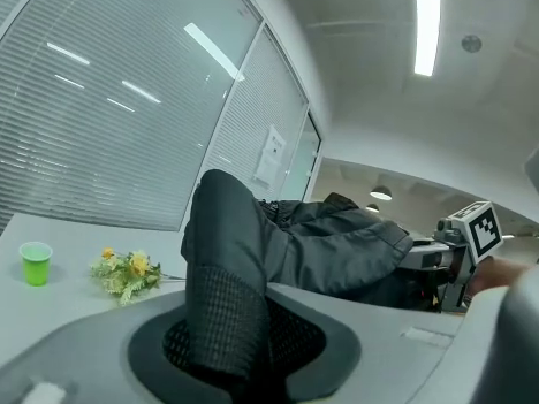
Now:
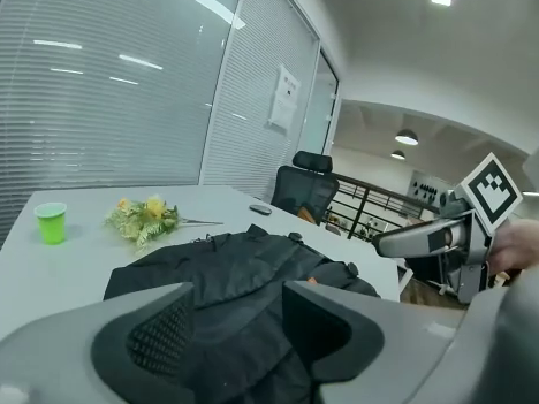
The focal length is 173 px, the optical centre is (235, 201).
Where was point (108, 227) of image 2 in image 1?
[91, 276]
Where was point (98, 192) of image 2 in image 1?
[79, 226]
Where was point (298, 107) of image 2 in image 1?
[282, 165]
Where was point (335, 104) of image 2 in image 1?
[316, 161]
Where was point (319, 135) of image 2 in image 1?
[299, 189]
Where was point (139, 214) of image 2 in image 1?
[124, 270]
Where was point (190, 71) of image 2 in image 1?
[190, 121]
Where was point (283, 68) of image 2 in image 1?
[273, 128]
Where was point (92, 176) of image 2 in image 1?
[76, 207]
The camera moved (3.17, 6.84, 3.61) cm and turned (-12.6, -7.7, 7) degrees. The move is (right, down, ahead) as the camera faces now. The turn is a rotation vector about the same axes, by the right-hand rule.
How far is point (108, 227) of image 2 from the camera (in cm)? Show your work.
In image 1: (91, 276)
Lens distortion: too large to triangulate
Estimated depth ≈ 40.2 cm
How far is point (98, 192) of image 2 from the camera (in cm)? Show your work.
In image 1: (79, 226)
Lens distortion: too large to triangulate
Estimated depth ≈ 57.9 cm
